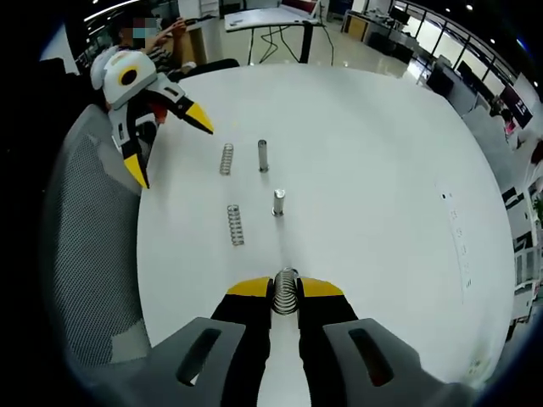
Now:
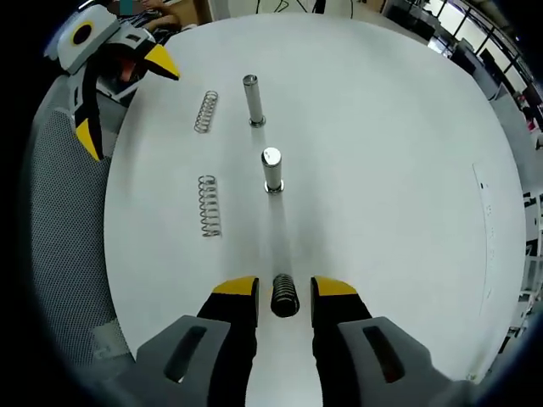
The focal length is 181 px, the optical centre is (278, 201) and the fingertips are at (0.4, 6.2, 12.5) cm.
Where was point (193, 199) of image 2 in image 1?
[222, 221]
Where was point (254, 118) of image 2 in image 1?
[262, 166]
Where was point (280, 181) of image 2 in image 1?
[282, 208]
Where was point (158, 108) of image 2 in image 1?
[183, 150]
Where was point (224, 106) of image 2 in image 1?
[238, 154]
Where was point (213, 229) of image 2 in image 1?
[239, 240]
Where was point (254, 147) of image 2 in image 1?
[264, 187]
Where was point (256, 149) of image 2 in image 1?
[265, 188]
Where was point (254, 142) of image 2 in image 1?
[263, 183]
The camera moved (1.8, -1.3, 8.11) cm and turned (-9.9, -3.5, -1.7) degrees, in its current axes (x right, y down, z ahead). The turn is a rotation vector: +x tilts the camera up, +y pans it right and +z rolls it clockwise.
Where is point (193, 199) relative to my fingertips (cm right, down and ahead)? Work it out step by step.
Match in image 1: (222, 221)
Lens distortion: too large to triangulate
Depth by eye ≈ 15.5 cm
Right of the camera ≈ -7.9 cm
Down from the camera ≈ -0.2 cm
Offset = (right, down, depth) - fingertips = (-7.9, -0.2, 15.5) - (0.4, 6.2, 12.5) = (-8.3, -6.4, 3.0) cm
Is that point where the fingertips would close? no
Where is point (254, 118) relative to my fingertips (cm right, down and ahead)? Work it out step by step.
Match in image 1: (262, 166)
Lens distortion: too large to triangulate
Depth by eye ≈ 16.2 cm
Right of the camera ≈ -2.4 cm
Down from the camera ≈ -8.2 cm
Offset = (right, down, depth) - fingertips = (-2.4, -8.2, 16.2) - (0.4, 6.2, 12.5) = (-2.8, -14.4, 3.7) cm
Is that point where the fingertips would close? no
